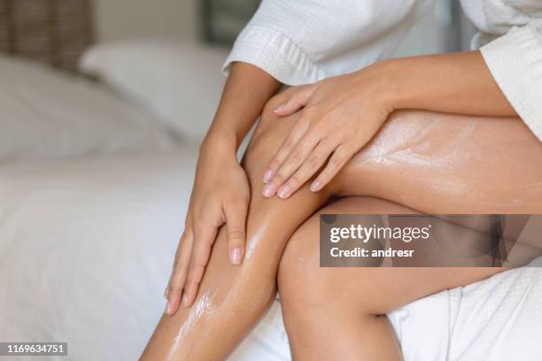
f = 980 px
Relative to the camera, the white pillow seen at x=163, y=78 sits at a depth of 224.0 cm.
